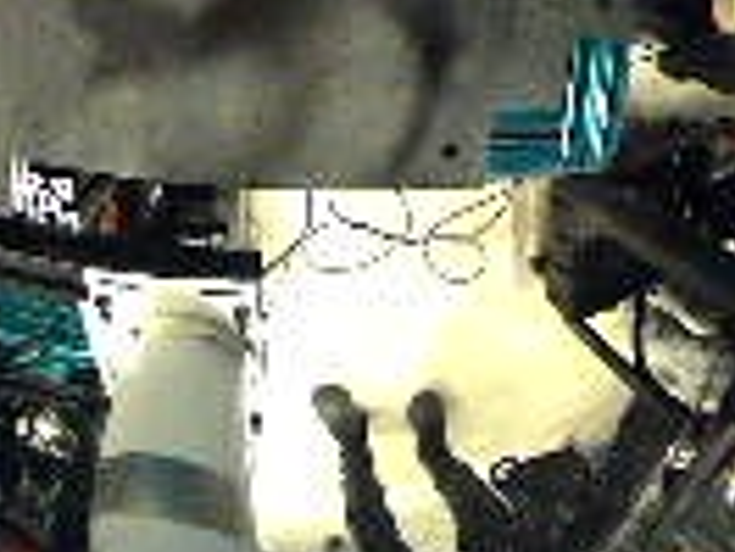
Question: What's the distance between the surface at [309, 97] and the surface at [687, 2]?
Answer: 30.2 in

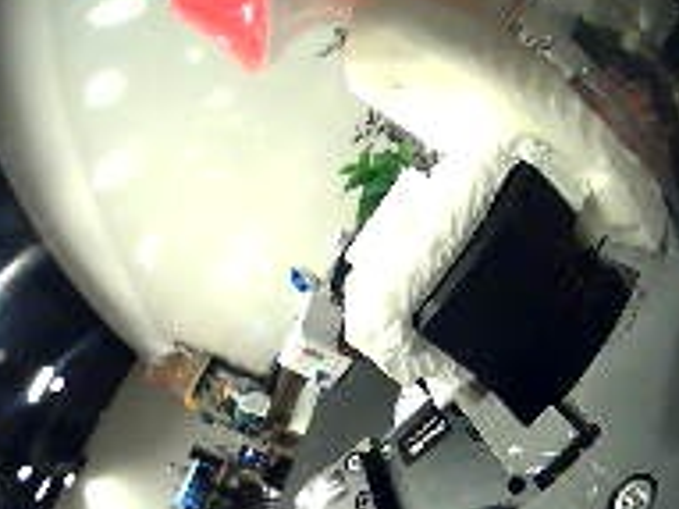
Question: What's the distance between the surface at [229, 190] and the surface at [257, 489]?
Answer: 176.9 in

